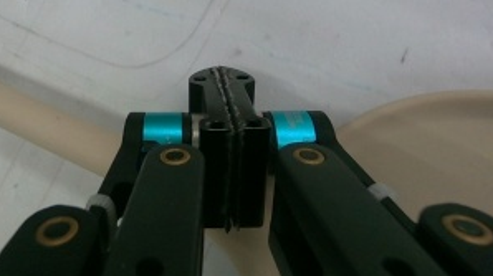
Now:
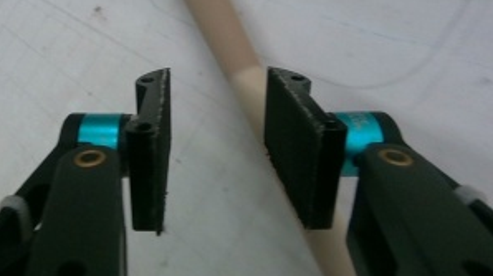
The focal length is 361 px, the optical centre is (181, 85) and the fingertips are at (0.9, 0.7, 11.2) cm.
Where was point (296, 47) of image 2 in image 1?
[82, 27]
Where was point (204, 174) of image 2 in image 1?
out of view
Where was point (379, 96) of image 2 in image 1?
[151, 75]
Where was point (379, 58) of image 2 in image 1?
[153, 35]
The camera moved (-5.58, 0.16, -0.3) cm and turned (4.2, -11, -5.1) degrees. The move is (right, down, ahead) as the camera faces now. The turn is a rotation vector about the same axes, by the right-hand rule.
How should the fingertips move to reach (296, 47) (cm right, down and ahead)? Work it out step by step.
Same point in image 1: (82, 27)
Lens distortion: small
With the camera's turn undone = (82, 27) rotated by (-4.2, 11, 5.1) degrees = (158, 50)
Parallax in x = 158 - 296 = -138 px
Pixels from centre = 158 - 181 = -23 px
Depth = (focal length * move right - pixels from centre * move ahead) / parallax = (361 * (-5.58) - (-23) * (-0.3)) / (-138) = (-2014.38 - 6.9) / (-138) = -2021.28 / (-138) = 14.6 cm
Right of the camera = (x - centre x) * depth / focal length = (296 - 181) * 14.6 / 361 = 4.7 cm
Down from the camera = (y - centre y) * depth / focal length = (47 - 85) * 14.6 / 361 = -1.5 cm
Offset = (right, down, depth) - fingertips = (4.7, -1.5, 14.6) - (0.9, 0.7, 11.2) = (3.8, -2.2, 3.4) cm
Would closing now pinch that exact spot? no
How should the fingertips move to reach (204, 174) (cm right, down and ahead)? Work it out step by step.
Same point in image 1: out of view, so can't triangulate
Estimated depth ~ 14.6 cm
Right of the camera = (x - centre x) * depth / focal length = (204 - 181) * 14.6 / 361 = 0.9 cm
Down from the camera = (y - centre y) * depth / focal length = (174 - 85) * 14.6 / 361 = 3.6 cm
Offset = (right, down, depth) - fingertips = (0.9, 3.6, 14.6) - (0.9, 0.7, 11.2) = (0.0, 2.9, 3.4) cm
Would closing now pinch that exact spot? no
